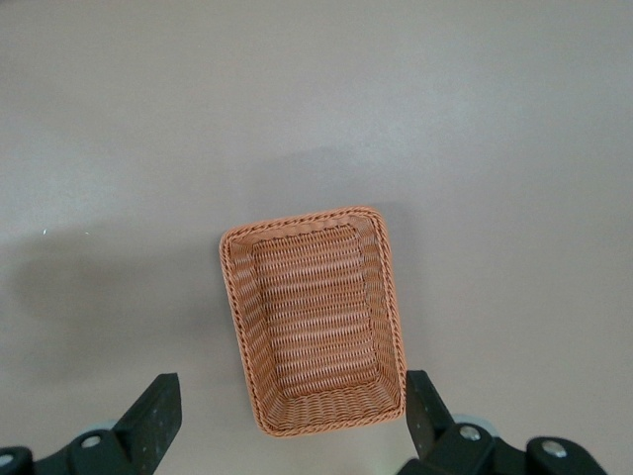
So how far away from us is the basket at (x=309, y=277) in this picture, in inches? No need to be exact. 24 inches.
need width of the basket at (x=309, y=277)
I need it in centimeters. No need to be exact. 24 centimeters.
